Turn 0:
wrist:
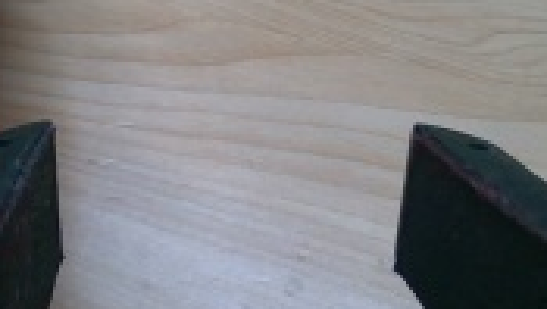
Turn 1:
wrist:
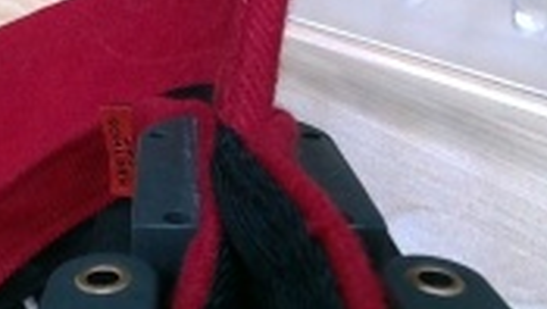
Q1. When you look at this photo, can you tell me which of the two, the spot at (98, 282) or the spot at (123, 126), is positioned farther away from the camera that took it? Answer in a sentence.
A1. The spot at (123, 126) is the more distant one.

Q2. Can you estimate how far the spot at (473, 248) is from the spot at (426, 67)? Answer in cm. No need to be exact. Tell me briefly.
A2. approx 8 cm

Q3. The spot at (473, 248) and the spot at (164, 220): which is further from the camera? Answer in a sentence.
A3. The spot at (473, 248) is further.

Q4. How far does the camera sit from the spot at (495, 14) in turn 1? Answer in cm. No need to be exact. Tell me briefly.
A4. Around 23 cm.

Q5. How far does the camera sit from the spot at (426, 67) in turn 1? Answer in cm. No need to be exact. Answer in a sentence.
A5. It's roughly 26 cm from the lens.

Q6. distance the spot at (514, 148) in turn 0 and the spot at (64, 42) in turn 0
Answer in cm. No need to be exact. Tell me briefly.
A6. 15 cm

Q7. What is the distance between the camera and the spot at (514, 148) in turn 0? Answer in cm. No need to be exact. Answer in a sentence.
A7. The camera is 21 cm from the spot at (514, 148) in turn 0.

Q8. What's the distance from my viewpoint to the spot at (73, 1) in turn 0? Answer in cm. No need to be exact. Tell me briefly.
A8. Close to 25 cm.

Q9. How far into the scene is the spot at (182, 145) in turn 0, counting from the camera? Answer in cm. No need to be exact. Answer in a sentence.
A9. It's 21 cm away.

